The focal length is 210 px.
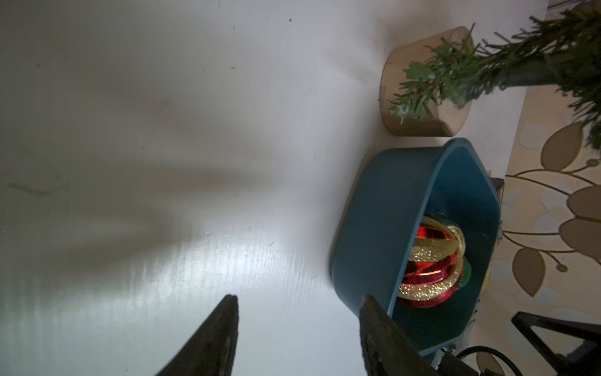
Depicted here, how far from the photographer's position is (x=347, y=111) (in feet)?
0.55

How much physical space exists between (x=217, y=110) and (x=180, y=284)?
93 millimetres

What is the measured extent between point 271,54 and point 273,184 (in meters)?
0.07

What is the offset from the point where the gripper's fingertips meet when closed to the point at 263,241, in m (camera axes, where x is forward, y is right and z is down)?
(0.050, -0.025, -0.015)

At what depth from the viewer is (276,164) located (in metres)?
0.14

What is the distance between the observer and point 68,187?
3.39 inches

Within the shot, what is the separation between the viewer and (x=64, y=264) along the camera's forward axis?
0.09m

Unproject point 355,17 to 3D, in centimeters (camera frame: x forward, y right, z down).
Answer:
(15.4, 4.1, -11.7)

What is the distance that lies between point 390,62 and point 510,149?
0.55 metres

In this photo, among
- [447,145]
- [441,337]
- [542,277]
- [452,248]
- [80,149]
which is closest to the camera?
[80,149]

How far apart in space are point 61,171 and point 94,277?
47 millimetres

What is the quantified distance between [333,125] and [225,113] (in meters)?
0.08

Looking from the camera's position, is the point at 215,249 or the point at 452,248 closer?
the point at 215,249

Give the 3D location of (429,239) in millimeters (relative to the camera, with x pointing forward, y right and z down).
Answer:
(191, 118, 45)

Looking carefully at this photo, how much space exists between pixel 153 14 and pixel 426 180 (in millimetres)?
178

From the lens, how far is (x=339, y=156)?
17.1 cm

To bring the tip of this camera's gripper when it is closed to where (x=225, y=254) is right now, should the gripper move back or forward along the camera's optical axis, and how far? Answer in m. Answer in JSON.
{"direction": "forward", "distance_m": 0.036}

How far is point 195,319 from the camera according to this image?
12.7cm

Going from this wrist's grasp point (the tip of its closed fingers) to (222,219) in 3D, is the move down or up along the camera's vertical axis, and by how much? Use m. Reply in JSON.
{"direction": "up", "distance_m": 0.032}

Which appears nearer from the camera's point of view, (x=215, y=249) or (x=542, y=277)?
(x=215, y=249)

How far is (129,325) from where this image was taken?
0.11 metres

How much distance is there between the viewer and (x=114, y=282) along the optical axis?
0.10 m

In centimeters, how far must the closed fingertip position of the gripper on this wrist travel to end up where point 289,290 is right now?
7.7

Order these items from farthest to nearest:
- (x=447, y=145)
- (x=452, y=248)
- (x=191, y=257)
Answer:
(x=452, y=248)
(x=447, y=145)
(x=191, y=257)

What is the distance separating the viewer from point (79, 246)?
0.09 metres

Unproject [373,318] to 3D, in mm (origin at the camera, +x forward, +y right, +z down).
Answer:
(78, 28, 46)
